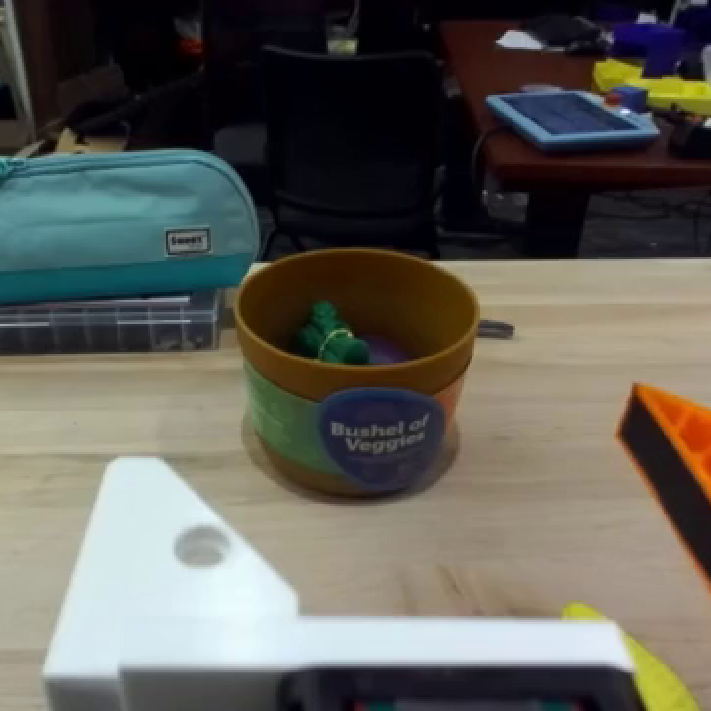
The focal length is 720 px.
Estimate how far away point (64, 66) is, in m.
3.279
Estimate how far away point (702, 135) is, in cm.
118.3
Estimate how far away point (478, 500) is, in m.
0.405
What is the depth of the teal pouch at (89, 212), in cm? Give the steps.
True size ≈ 10.2 cm
Edge pixels: (87, 155), (92, 297)
Apparent size = sqrt((92 - 87)^2 + (297 - 155)^2) = 142 px
Distance from the camera = focal length * true size / apparent size = 720 * 10.2 / 142 = 51.7 cm
